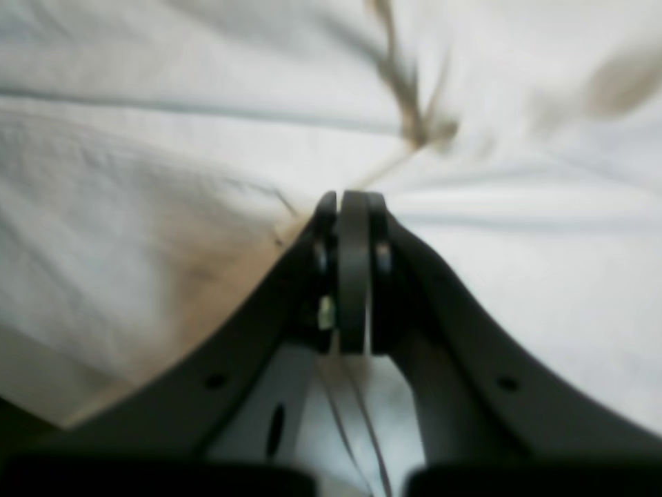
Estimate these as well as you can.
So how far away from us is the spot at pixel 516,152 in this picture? 15 cm.
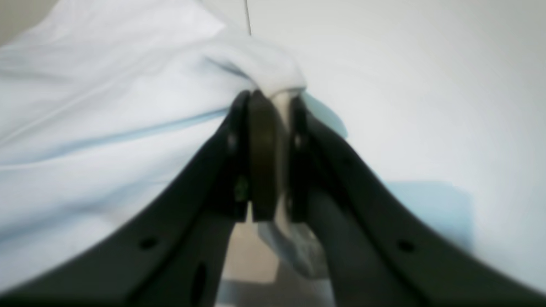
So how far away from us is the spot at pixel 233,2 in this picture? 18 cm.
